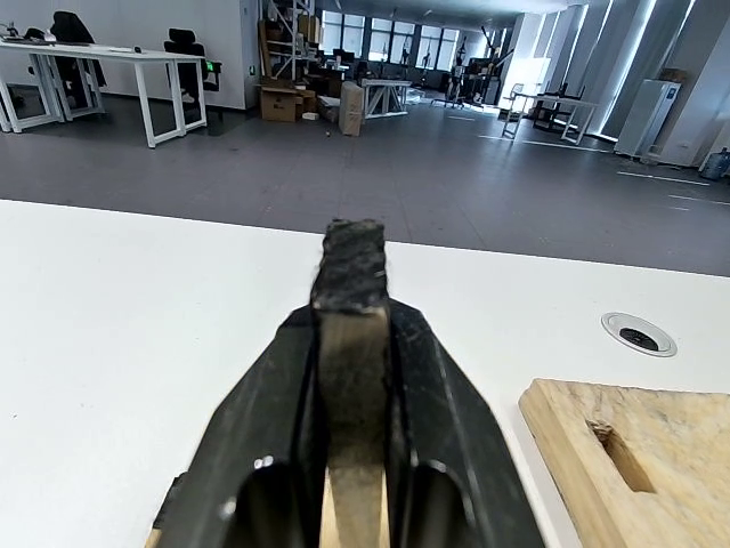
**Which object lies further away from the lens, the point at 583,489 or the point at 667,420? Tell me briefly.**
It would be the point at 667,420.

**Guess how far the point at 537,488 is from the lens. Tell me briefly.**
Somewhere near 181 millimeters.

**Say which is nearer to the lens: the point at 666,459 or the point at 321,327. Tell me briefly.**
The point at 321,327 is the nearer one.

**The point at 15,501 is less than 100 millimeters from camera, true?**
No.

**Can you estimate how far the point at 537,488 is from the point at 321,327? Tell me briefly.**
That's roughly 184 millimeters.

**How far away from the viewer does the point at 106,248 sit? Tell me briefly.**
324 millimeters from the camera.

